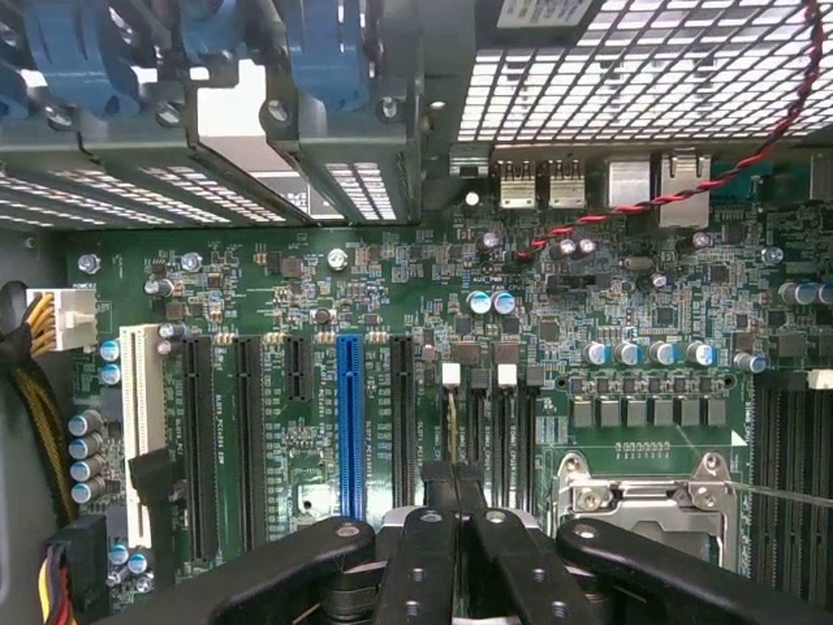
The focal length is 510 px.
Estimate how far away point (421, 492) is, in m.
0.207
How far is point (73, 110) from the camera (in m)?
0.093
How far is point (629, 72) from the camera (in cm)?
11.4
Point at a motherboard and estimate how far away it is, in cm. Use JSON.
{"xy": [302, 363], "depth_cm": 20.0}
